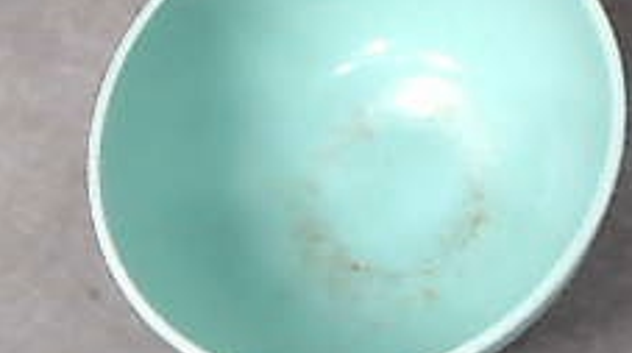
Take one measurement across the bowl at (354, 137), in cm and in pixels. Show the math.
Physical size ≈ 11.6 cm
Edge pixels: (90, 143), (625, 143)
Size in the image = 625 - 90 = 535 px
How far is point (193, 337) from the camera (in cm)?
26.2
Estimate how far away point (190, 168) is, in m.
0.311
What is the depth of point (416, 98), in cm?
31.9
